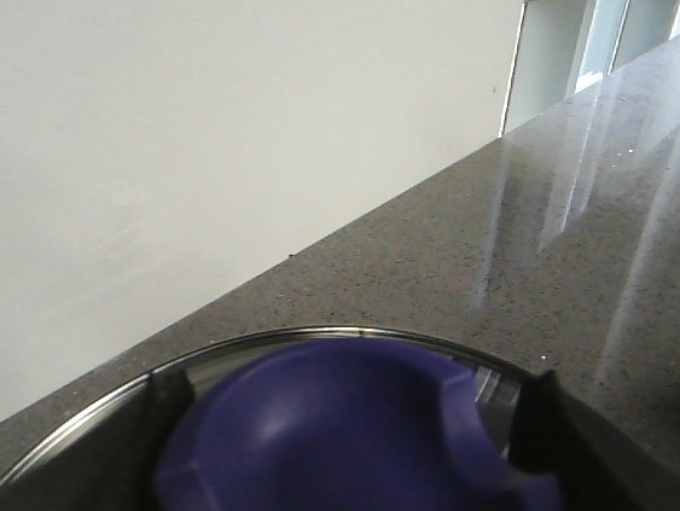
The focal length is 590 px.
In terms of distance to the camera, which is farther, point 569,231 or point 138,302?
point 569,231

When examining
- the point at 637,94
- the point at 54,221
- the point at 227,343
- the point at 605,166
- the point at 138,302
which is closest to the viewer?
the point at 227,343

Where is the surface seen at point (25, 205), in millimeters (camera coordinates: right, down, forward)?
(-157, -25, 305)

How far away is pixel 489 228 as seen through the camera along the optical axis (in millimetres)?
522

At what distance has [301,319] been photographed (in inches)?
16.35

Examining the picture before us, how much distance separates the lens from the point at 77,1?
0.29m

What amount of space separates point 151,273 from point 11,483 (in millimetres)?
319

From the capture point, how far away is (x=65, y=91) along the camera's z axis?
0.30 m

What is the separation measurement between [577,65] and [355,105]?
1161 mm

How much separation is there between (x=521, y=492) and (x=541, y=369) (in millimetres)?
313

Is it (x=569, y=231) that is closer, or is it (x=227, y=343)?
(x=227, y=343)

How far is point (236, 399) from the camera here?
101 millimetres

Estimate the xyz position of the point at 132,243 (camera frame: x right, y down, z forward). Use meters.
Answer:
(-0.124, -0.007, 0.361)

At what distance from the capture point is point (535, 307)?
43.2 centimetres

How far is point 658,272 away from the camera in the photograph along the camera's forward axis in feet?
1.55

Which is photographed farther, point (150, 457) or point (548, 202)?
point (548, 202)

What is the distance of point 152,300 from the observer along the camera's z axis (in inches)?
15.37

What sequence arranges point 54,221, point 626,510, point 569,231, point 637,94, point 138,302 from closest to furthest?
1. point 626,510
2. point 54,221
3. point 138,302
4. point 569,231
5. point 637,94

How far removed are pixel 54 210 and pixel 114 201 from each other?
0.03m

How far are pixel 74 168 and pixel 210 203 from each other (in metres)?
0.10

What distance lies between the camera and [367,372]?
0.11m

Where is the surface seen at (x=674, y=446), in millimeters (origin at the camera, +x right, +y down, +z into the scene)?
(188, 107, 333)

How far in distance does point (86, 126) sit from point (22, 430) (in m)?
0.17
